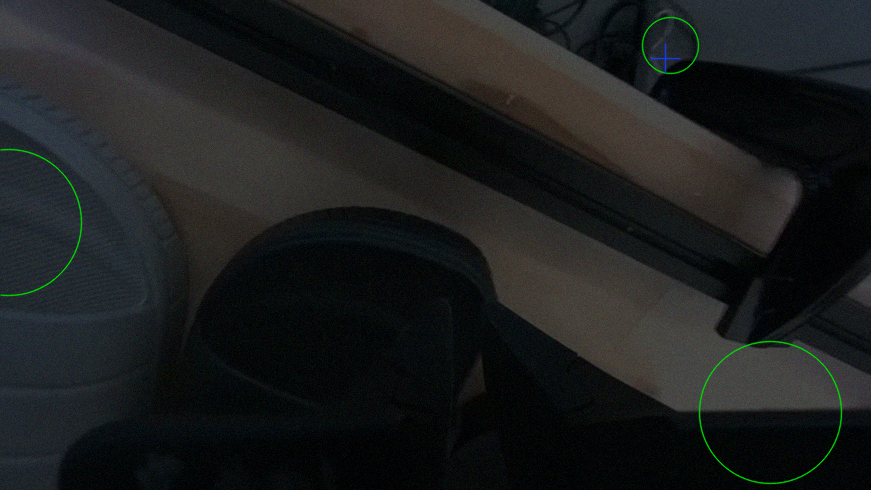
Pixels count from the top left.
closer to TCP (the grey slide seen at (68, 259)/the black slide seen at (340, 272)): The black slide.
